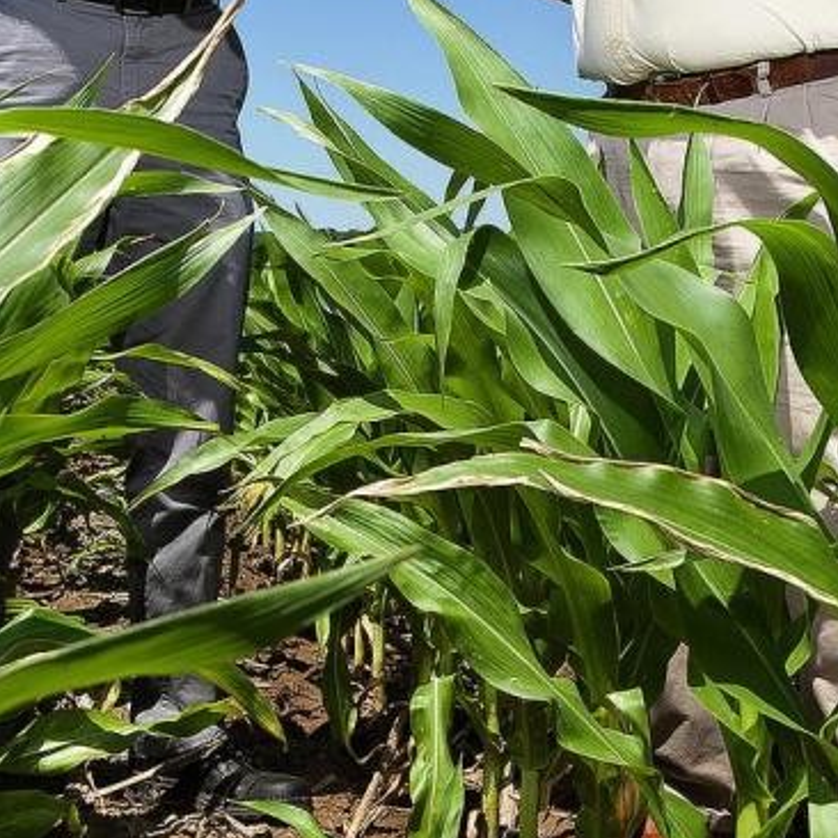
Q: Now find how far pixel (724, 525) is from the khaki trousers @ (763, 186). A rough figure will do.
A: The khaki trousers @ (763, 186) and pixel (724, 525) are 1.3 metres apart.
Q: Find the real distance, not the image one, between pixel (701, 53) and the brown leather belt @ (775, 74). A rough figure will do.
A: From pixel (701, 53) to the brown leather belt @ (775, 74) it is 0.1 metres.
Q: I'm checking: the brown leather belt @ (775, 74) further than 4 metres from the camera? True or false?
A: false
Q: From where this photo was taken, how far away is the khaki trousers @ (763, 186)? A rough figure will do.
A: In this image, the depth of the khaki trousers @ (763, 186) is roughly 2.7 metres.
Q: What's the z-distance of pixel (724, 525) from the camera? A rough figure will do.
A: Measured from the camera, pixel (724, 525) is 1.5 metres away.
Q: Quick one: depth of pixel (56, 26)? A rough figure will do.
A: The image puts pixel (56, 26) at a depth of 3.1 metres.
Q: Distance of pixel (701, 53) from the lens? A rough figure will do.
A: In this image, the depth of pixel (701, 53) is roughly 2.6 metres.
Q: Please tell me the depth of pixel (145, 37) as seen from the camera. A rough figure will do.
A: From where the picture was taken, pixel (145, 37) is about 3.1 metres away.
